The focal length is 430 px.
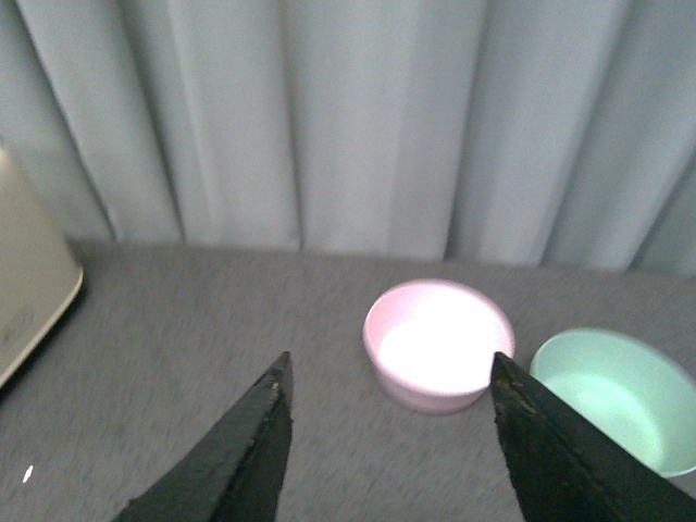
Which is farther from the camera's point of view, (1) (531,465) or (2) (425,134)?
(2) (425,134)

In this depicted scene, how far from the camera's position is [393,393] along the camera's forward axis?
14.17 inches

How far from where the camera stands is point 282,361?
99mm

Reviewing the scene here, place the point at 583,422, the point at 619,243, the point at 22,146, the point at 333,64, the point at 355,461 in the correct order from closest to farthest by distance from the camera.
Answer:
1. the point at 583,422
2. the point at 355,461
3. the point at 333,64
4. the point at 22,146
5. the point at 619,243

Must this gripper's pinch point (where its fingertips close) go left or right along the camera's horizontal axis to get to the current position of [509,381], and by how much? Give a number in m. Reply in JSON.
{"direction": "right", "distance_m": 0.025}

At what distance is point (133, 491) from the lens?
313 mm

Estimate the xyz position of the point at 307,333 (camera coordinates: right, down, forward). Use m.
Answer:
(-0.042, 0.068, 0.437)

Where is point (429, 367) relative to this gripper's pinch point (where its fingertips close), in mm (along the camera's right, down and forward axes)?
(66, 71, 299)

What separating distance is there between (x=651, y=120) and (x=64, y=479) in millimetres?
592

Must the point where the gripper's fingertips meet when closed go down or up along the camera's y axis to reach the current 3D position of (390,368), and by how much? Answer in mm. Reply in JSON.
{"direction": "down", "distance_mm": 69}

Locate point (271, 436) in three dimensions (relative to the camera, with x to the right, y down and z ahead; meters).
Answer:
(-0.014, 0.031, 0.079)

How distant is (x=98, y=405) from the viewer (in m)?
0.372

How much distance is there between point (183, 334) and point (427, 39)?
0.354 meters

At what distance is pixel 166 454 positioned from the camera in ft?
1.101

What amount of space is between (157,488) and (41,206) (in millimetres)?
417

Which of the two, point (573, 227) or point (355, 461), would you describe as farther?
point (573, 227)

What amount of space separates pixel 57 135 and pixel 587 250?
1.944ft

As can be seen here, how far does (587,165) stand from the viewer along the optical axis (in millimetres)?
453

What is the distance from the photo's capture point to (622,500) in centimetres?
6.0

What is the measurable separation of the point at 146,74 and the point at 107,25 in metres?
0.055

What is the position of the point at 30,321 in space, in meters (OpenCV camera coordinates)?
(-0.270, 0.047, 0.364)

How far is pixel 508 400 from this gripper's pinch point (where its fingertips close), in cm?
2.8

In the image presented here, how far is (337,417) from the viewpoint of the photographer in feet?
1.178

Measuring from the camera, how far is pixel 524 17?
0.362 m

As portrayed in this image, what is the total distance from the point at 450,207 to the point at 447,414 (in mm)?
221

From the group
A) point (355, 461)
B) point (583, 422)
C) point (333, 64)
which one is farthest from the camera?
point (333, 64)
